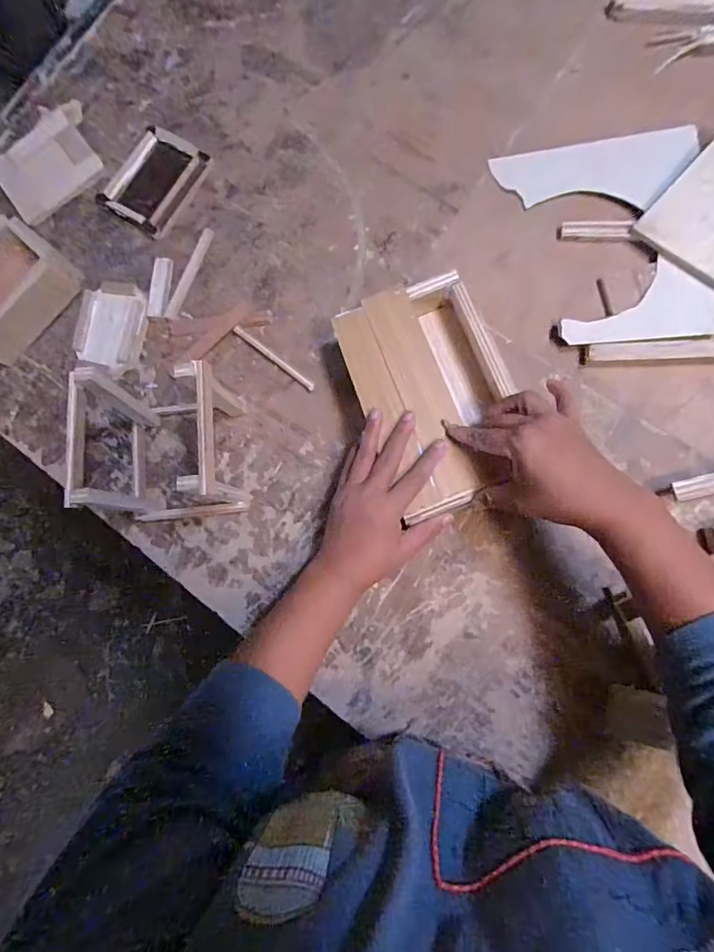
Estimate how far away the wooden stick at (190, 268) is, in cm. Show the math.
Edge pixels: (209, 228), (169, 319)
Physical size: about 11.6 cm
Size in pixels = sqrt((209 - 169)^2 + (319 - 228)^2) = 99 px
Focal length: about 470 px
Depth = focal length * physical size / size in pixels = 470 * 11.6 / 99 = 55.1 cm
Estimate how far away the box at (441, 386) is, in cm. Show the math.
Edge pixels: (383, 292), (466, 506)
Physical size: about 22.7 cm
Size in pixels = sqrt((466 - 383)^2 + (506 - 292)^2) = 230 px
Depth = focal length * physical size / size in pixels = 470 * 22.7 / 230 = 46.4 cm
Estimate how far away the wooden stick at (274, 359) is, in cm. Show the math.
Edge pixels: (234, 327), (314, 389)
Physical size: about 11.2 cm
Size in pixels = sqrt((314 - 234)^2 + (389 - 327)^2) = 101 px
Depth = focal length * physical size / size in pixels = 470 * 11.2 / 101 = 52.1 cm
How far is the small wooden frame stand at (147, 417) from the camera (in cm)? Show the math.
Edge pixels: (64, 496), (251, 496)
Physical size: about 18.3 cm
Size in pixels = 251 - 64 = 187 px
Depth = focal length * physical size / size in pixels = 470 * 18.3 / 187 = 46.0 cm
